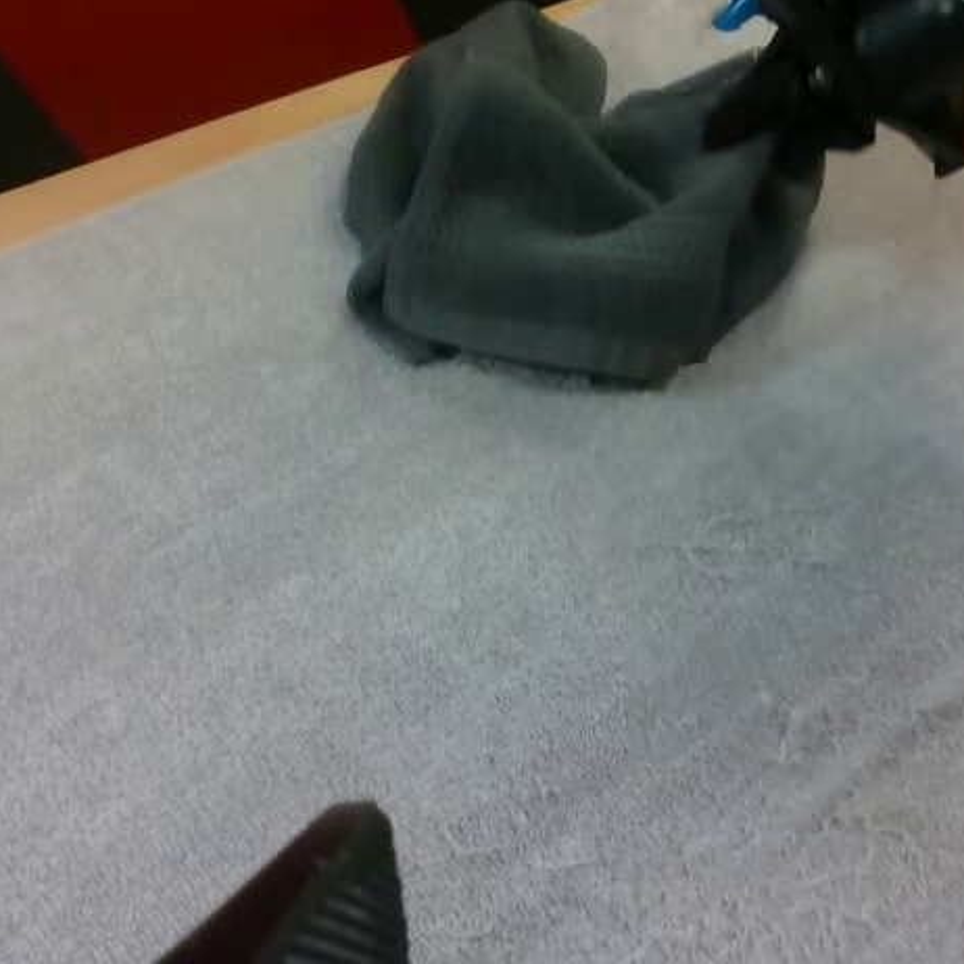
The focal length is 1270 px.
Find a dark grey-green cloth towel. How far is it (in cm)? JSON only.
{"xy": [541, 228], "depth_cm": 58.9}
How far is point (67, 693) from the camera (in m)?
0.437
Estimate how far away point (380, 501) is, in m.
0.511
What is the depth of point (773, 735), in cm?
46.2
